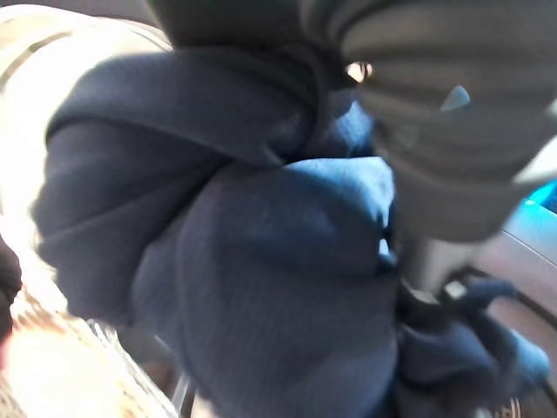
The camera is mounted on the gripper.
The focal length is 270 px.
In this picture, how far from the camera is the spot at [317, 79]?
=> 73 millimetres
Find the distance between the spot at [192, 91] and the camera.
=> 73 millimetres
Identify the one closer to the camera: the spot at [412, 301] or the spot at [70, 236].
=> the spot at [70, 236]
Between the spot at [317, 79] and the spot at [165, 68], how far is it?
=> 40 millimetres
